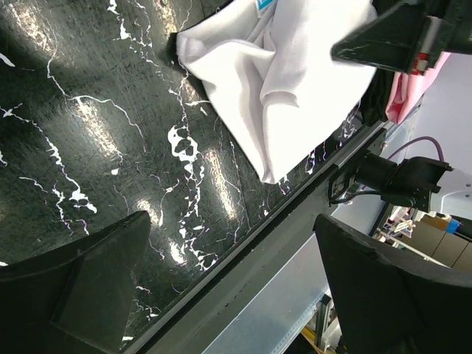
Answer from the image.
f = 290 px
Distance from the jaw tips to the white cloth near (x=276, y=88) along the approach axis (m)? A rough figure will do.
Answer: I'd say 0.13m.
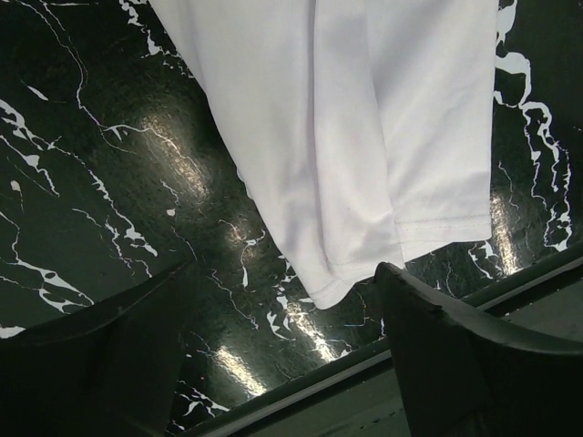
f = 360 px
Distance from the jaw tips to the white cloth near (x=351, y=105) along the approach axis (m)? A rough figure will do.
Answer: I'd say 0.09m.
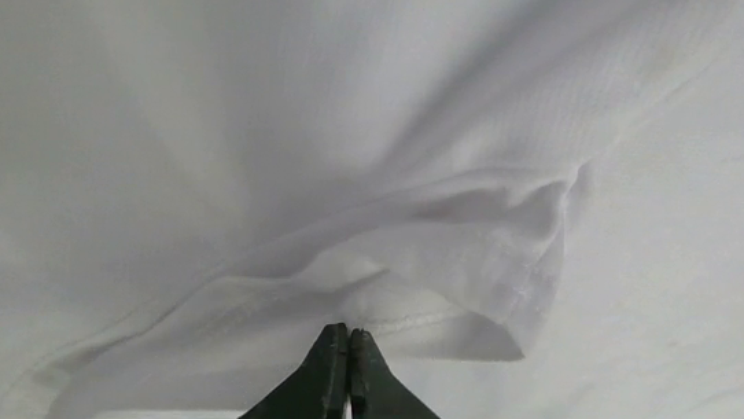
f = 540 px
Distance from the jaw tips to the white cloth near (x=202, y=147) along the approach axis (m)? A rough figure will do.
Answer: I'd say 0.02m.
